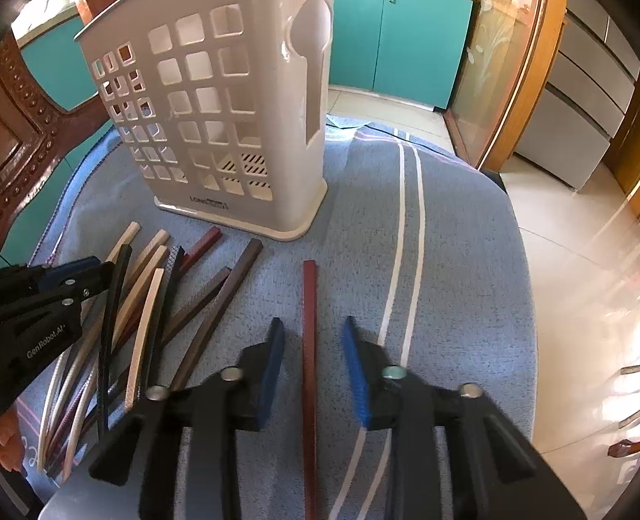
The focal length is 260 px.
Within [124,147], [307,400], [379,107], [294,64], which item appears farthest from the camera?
[379,107]

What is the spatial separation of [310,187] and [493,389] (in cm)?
15.3

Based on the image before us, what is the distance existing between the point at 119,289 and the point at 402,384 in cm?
15.7

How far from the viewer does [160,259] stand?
0.139m

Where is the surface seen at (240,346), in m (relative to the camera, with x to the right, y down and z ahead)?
(-0.040, 0.043, 0.120)

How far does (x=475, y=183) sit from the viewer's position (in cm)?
17.9

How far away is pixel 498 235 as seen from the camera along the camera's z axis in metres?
0.147

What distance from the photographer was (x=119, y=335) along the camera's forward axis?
11.4cm

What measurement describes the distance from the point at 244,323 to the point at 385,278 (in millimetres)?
79

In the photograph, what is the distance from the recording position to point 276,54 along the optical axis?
66 millimetres

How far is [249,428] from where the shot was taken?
63 mm

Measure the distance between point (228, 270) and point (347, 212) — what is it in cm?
8.1

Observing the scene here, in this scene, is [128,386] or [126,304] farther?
[126,304]

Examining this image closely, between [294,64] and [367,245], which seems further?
[367,245]

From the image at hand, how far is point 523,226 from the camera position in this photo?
77.4cm

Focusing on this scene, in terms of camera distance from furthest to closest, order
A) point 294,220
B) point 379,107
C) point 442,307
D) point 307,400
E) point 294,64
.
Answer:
point 379,107 > point 294,220 > point 442,307 > point 307,400 > point 294,64

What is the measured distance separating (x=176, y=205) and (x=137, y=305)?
7.9 centimetres

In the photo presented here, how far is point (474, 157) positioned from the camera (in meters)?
0.782

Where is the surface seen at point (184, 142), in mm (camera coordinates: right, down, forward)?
(-70, -61, 109)

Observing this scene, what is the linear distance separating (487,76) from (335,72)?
2.602ft

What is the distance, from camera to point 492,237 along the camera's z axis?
147 millimetres

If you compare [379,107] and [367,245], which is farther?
[379,107]

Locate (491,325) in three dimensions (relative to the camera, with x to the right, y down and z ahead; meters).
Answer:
(0.095, 0.036, 0.116)
